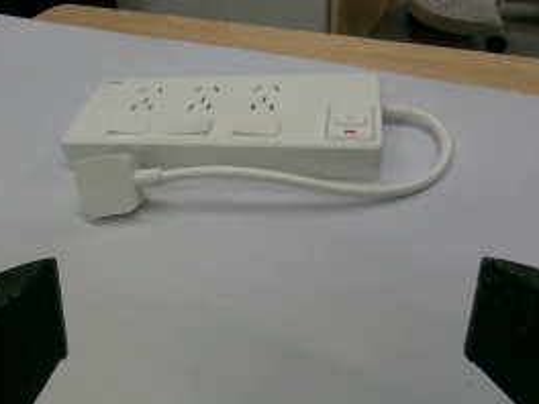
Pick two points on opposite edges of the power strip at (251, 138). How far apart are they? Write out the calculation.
Real span ≈ 25.4 cm
Edge pixels: (64, 151), (441, 125)
Span in pixels = √((441 − 64)² + (151 − 125)²) = 378 px
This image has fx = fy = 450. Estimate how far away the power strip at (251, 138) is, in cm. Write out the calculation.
Depth = focal length × real span / span in pixels = 450 × 25.4 / 378 = 30.2 cm
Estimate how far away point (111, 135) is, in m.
0.301
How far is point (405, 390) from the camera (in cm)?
18.4
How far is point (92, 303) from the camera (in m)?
0.237
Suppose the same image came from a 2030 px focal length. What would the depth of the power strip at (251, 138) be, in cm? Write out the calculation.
Depth = focal length × real span / span in pixels = 2030 × 25.4 / 378 = 136.4 cm
